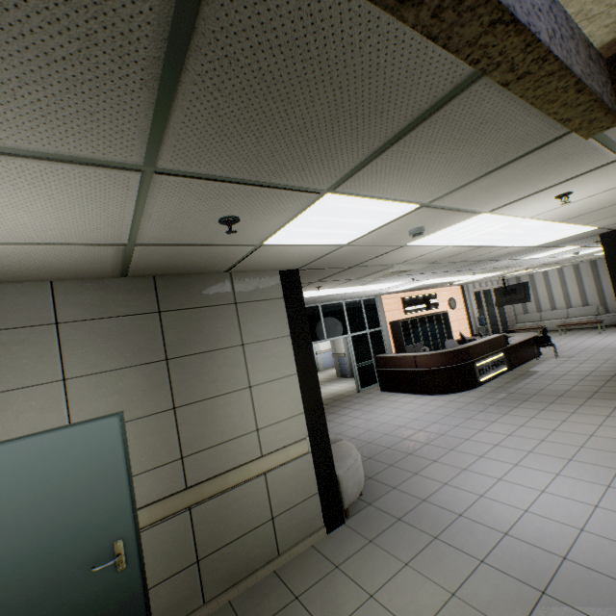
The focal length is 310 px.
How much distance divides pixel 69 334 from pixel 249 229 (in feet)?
6.19

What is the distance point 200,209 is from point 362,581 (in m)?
3.61

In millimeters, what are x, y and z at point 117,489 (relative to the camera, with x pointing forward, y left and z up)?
(2541, 1568, -1497)

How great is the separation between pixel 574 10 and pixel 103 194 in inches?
83.9

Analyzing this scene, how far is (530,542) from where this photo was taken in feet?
10.1

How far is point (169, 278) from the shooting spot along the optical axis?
323 cm

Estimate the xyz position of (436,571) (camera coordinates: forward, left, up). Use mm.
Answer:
(2932, -1223, -2506)

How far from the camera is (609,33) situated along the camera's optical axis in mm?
1344

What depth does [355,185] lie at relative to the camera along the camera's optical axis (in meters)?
1.89

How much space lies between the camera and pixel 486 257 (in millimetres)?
6488

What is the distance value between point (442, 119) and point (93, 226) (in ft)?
6.35

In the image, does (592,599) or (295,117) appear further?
(592,599)

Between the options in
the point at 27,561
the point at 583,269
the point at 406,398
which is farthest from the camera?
the point at 583,269

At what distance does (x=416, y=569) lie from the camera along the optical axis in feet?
9.82

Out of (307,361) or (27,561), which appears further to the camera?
(307,361)

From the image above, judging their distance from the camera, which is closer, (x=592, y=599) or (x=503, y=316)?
(x=592, y=599)

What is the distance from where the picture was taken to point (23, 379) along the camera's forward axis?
8.18 ft

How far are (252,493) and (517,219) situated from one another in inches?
170

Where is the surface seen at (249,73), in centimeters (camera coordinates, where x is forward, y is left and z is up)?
(96, 18, 73)

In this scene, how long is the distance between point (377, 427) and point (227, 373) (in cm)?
481

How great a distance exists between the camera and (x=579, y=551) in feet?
9.36

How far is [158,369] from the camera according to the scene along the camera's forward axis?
3.04 meters

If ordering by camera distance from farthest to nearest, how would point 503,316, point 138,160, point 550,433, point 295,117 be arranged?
point 503,316
point 550,433
point 138,160
point 295,117
